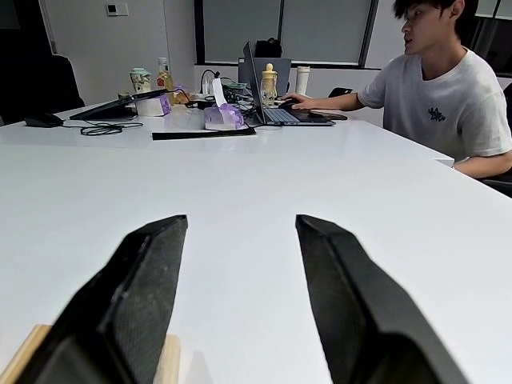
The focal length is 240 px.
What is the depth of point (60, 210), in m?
0.294
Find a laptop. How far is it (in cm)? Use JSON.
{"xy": [302, 118], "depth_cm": 84.3}
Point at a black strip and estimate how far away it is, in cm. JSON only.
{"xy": [158, 136], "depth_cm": 59.5}
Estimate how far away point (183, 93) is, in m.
1.047
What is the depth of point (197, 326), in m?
0.168
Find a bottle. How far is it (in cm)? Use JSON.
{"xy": [164, 80], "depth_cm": 100.4}
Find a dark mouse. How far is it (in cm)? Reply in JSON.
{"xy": [43, 120], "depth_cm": 66.7}
